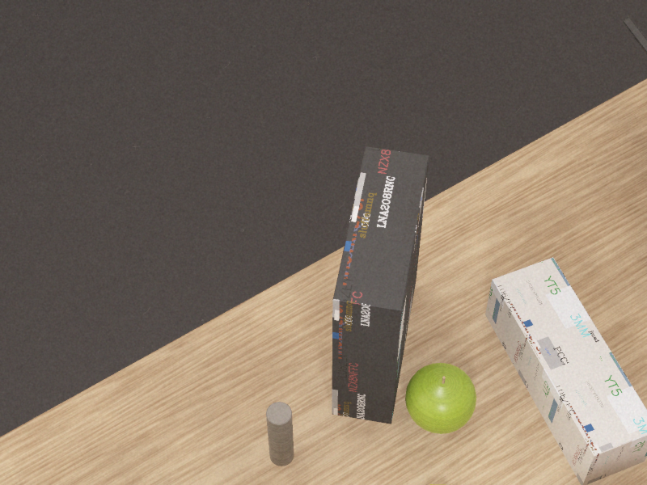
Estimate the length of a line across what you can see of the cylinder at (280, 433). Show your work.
Real span ≈ 2.3 cm
Edges: (267, 435), (292, 433)
Span in pixels = √((292 − 267)² + (435 − 433)²) = 25 px
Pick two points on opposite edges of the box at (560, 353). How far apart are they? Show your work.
Real span ≈ 21.2 cm
Edges: (514, 271), (625, 468)
Span in pixels = √((625 − 514)² + (468 − 271)²) = 226 px
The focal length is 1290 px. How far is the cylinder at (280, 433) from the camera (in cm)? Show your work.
Distance = focal length × real span / span in pixels = 1290 × 2.3 / 25 = 118.7 cm
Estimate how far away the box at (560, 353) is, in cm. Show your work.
Distance = focal length × real span / span in pixels = 1290 × 21.2 / 226 = 121.0 cm
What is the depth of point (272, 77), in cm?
241.1
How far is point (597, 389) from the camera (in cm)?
118.5
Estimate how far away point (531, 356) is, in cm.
121.7
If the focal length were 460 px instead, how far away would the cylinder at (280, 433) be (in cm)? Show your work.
Distance = focal length × real span / span in pixels = 460 × 2.3 / 25 = 42.3 cm
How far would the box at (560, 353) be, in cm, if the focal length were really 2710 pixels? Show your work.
Distance = focal length × real span / span in pixels = 2710 × 21.2 / 226 = 254.2 cm
